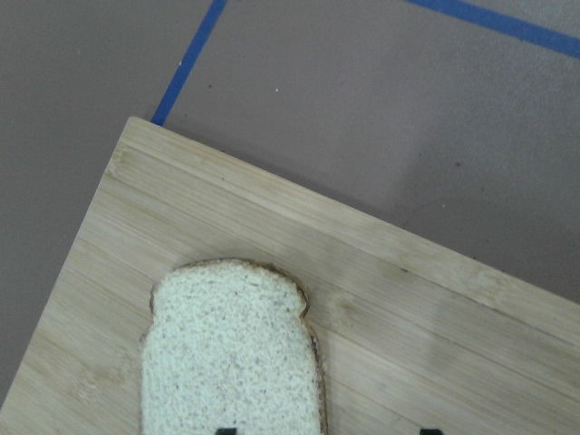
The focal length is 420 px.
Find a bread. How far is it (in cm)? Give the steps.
Pixel: (232, 362)
Edges: (143, 347), (316, 347)
Apparent size = 316 − 143 = 173 px
Actual size ≈ 9.9 cm
Depth = focal length × actual size / apparent size = 420 × 9.9 / 173 = 24.0 cm
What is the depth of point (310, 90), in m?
0.26
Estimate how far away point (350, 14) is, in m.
0.25
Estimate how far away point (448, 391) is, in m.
0.20
